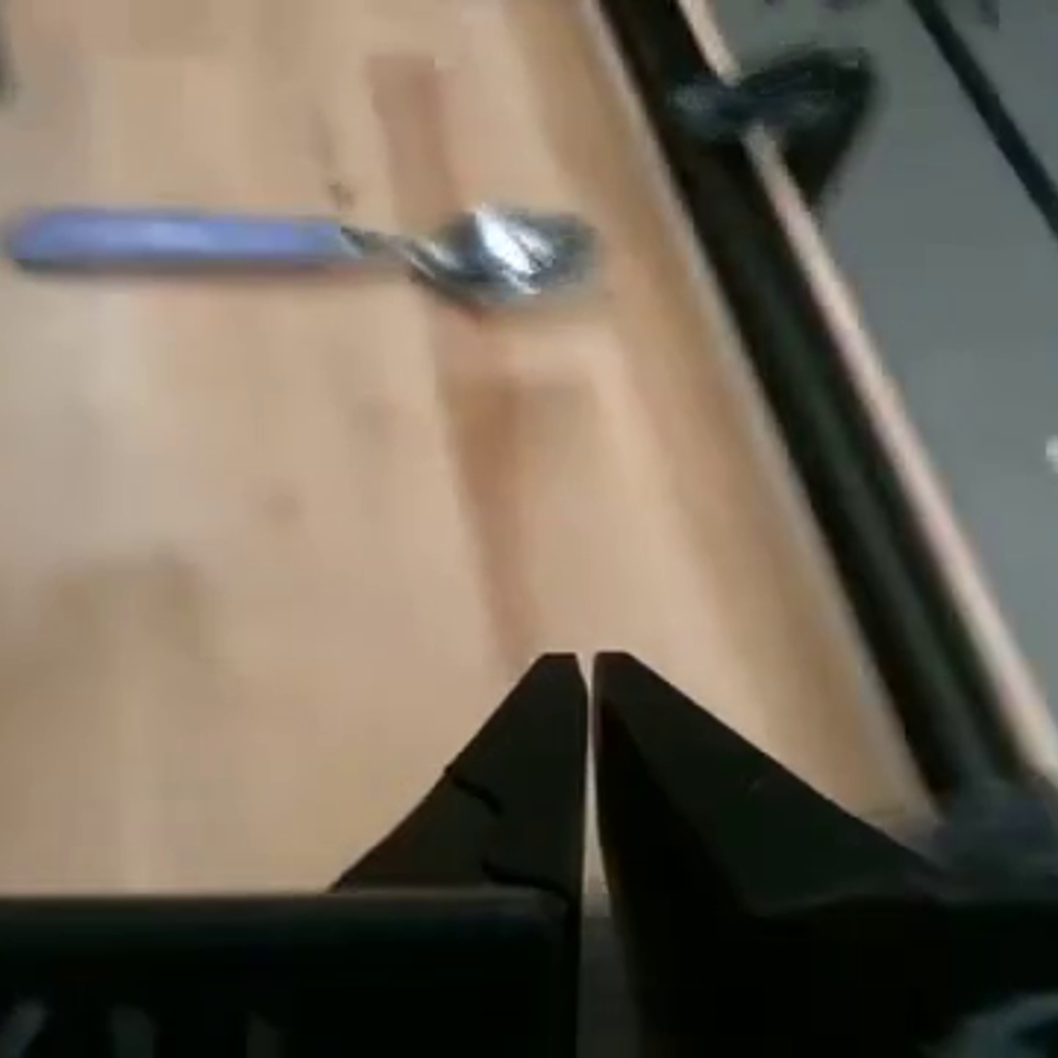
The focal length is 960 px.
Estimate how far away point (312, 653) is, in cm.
22.2
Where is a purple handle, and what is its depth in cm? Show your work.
Pixel: (60, 239)
Edges: (4, 239), (354, 239)
Size in pixels = 354 - 4 = 350 px
Physical size: about 9.5 cm
Depth = focal length * physical size / size in pixels = 960 * 9.5 / 350 = 26.1 cm
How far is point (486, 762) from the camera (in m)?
0.076
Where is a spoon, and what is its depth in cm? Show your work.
Pixel: (504, 254)
Edges: (7, 255), (595, 255)
Size in pixels = 595 - 7 = 588 px
Physical size: about 16.6 cm
Depth = focal length * physical size / size in pixels = 960 * 16.6 / 588 = 27.1 cm
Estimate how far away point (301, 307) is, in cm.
26.7
